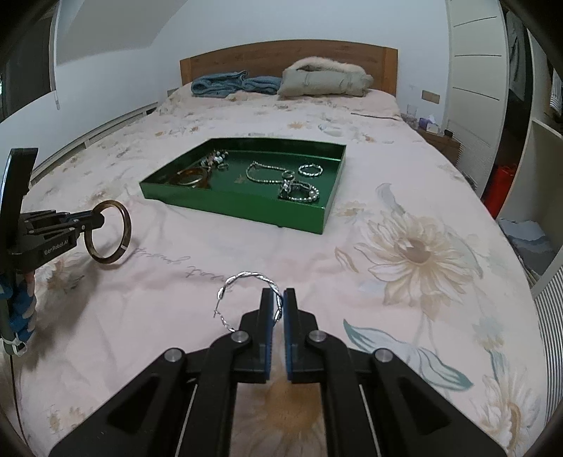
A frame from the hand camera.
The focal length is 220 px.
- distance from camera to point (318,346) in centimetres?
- The camera is 6.9 centimetres from point (318,346).
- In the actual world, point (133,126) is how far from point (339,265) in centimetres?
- 152.0 centimetres
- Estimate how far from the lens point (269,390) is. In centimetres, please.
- Point (269,390) sits about 11.3 centimetres away.
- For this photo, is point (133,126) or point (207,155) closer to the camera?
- Closer: point (207,155)
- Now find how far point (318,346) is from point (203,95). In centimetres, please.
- That's roughly 167.7 centimetres.
